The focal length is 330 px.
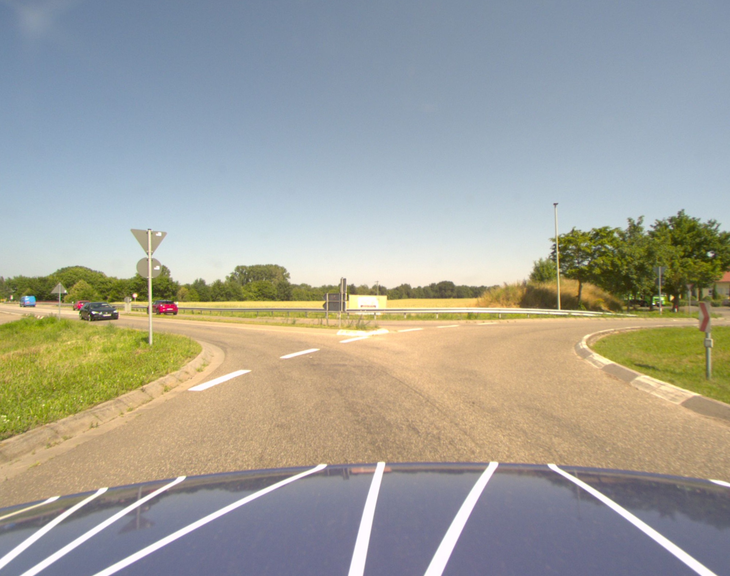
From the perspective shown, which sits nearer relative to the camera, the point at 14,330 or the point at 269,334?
the point at 269,334

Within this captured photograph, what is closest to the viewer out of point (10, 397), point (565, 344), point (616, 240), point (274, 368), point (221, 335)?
point (10, 397)

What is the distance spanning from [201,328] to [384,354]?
13.9 meters

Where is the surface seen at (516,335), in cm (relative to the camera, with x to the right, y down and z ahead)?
(620, 195, 1318)

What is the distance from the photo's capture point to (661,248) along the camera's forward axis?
2563 centimetres

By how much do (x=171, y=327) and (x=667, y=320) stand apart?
102 ft

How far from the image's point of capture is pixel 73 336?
14421 millimetres

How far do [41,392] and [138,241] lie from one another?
4.87 metres

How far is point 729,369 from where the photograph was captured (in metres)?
5.88

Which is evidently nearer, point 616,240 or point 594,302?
point 616,240

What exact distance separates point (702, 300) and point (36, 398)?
81335 mm

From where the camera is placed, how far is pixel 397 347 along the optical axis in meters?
10.5

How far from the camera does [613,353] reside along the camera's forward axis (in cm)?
830

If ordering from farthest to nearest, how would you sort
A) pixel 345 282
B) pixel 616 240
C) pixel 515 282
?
pixel 515 282 > pixel 616 240 > pixel 345 282

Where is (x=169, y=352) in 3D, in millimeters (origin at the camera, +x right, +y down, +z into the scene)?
(-5392, 1808, 9493)

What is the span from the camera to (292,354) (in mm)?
9765

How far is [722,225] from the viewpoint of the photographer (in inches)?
1148

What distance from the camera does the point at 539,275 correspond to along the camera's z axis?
153ft

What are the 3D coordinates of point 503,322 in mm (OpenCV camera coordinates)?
(8458, 2106, 19680)

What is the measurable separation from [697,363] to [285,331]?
1421cm

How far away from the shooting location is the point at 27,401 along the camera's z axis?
5247 millimetres

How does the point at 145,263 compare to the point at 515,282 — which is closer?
the point at 145,263

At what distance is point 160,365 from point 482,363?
757 cm
